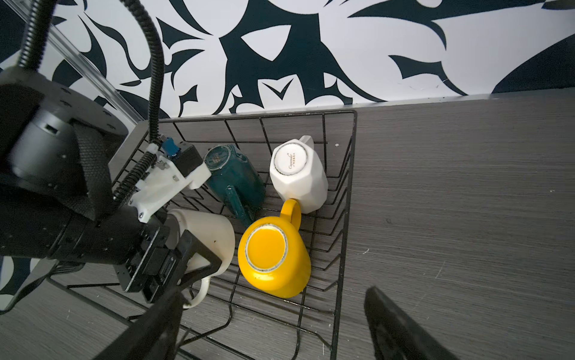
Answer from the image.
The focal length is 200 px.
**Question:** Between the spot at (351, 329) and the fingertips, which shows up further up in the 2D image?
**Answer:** the fingertips

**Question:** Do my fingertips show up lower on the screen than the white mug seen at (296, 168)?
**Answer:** yes

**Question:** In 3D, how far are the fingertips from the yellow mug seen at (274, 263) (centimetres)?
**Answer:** 13.0

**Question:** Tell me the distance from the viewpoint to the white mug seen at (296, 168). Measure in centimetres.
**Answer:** 26.3

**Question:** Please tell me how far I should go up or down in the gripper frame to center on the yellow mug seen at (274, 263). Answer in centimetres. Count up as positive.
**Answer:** -8.6

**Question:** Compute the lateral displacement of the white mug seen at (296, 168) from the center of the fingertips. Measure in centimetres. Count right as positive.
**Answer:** 3.1

